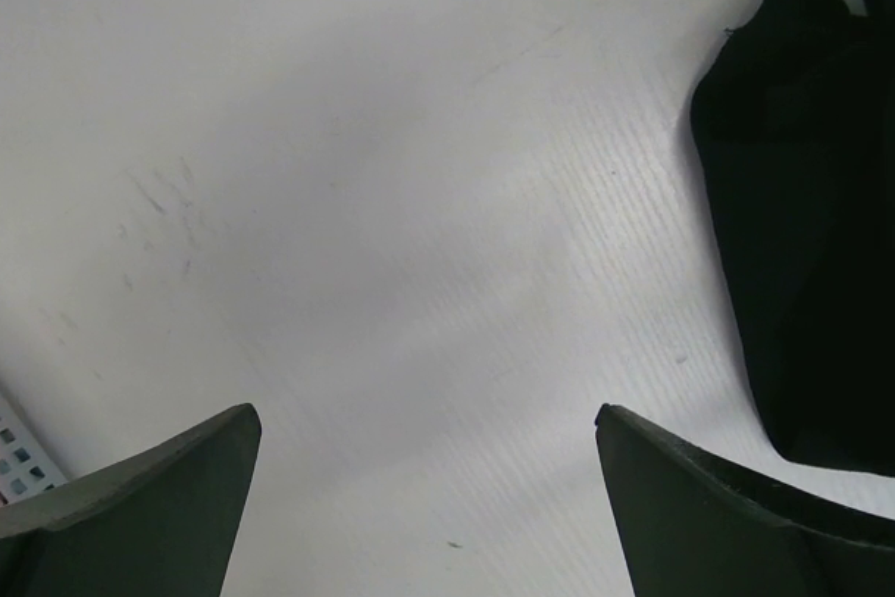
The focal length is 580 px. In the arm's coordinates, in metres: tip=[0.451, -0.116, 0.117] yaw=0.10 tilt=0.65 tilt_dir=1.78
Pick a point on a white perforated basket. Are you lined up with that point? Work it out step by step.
White perforated basket: at (5, 468)
Where the gripper would land, going straight down: (447, 335)
Error right in the picture ≈ -0.186 m
Error up in the picture ≈ -0.054 m
Picture right, in the arm's axes = (cos(yaw), sin(yaw)) = (cos(0.10), sin(0.10)) = (0.995, 0.100)
Picture up, in the arm's axes = (-sin(yaw), cos(yaw)) = (-0.100, 0.995)
Move = error right × picture right + error up × picture up = -0.186 × (0.995, 0.100) + (-0.054) × (-0.100, 0.995) = (-0.180, -0.072) m
Target = tip + move = (0.451, -0.116) + (-0.180, -0.072) = (0.271, -0.188) m
Length of the move = √((-0.180)² + (-0.072)²) = 0.194 m
Lined up (within 0.02 m)? 0.194 ≥ 0.02, so no
